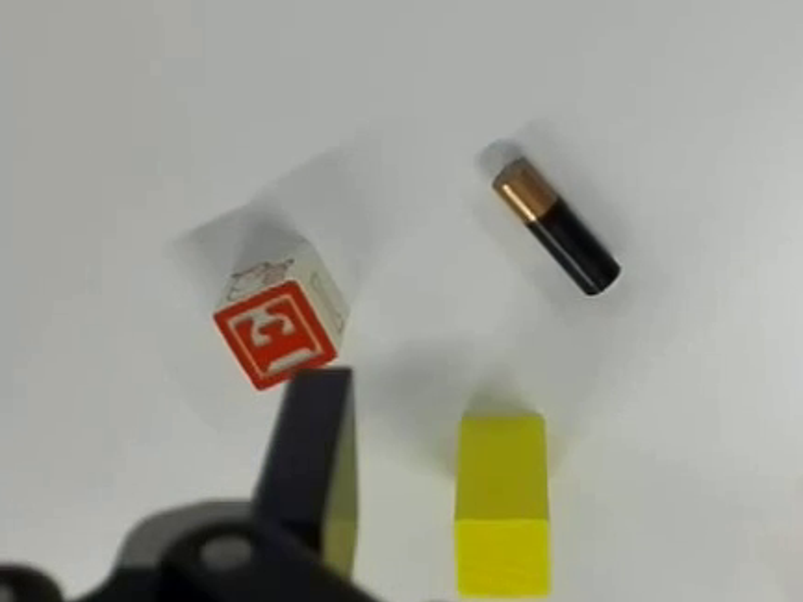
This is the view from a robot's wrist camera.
**Can I get the width of the yellow block near 503,445, in cm?**
approx. 2.7 cm

**From where this photo was taken, how far away is the yellow block near 503,445, in cm?**
approx. 43.3 cm

